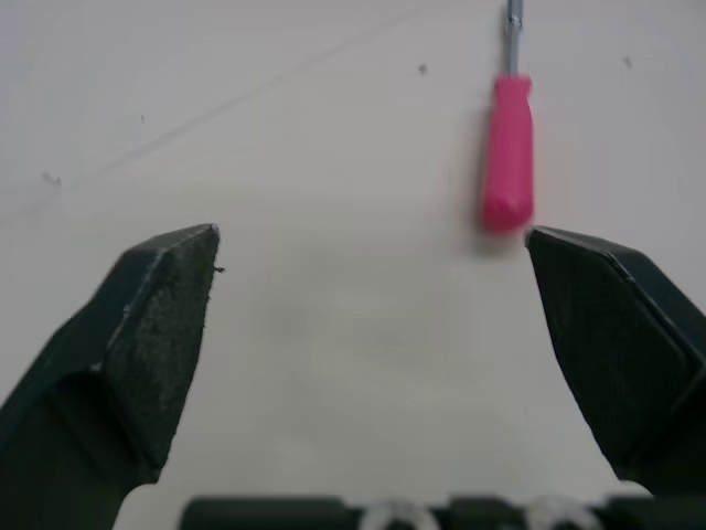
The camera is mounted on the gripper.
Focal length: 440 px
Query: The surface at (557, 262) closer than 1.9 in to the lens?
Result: no
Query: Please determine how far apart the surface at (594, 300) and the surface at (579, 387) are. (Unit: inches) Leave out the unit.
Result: 0.6
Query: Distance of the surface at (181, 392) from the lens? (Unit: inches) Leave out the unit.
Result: 2.9
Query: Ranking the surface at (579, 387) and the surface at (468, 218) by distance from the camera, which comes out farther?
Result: surface at (468, 218)
